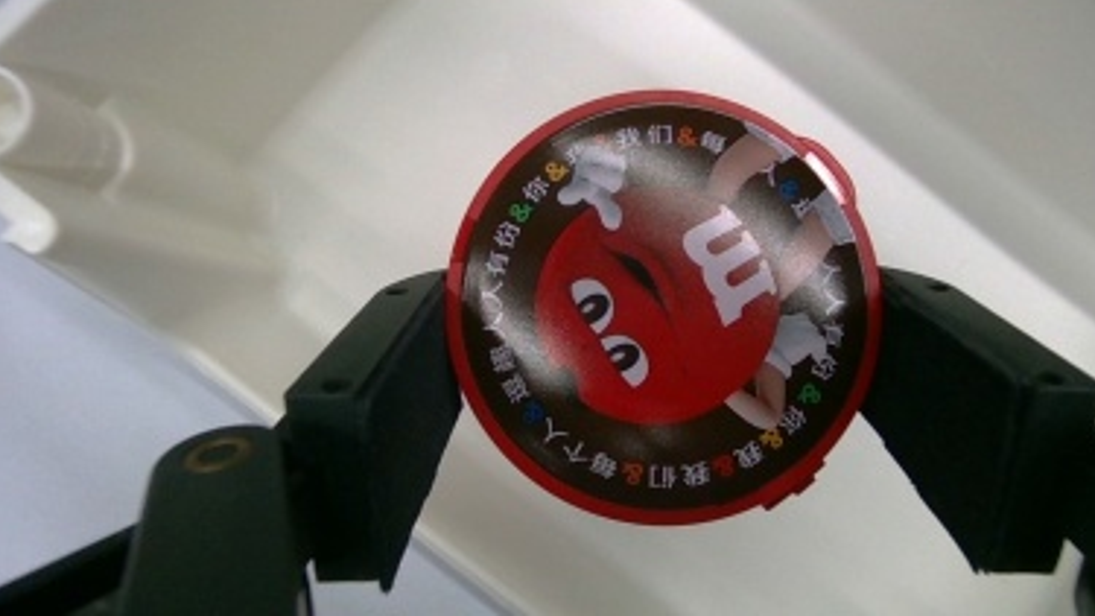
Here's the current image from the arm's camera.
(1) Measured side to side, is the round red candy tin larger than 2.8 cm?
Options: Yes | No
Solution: Yes
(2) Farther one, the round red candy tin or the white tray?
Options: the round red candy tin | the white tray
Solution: the white tray
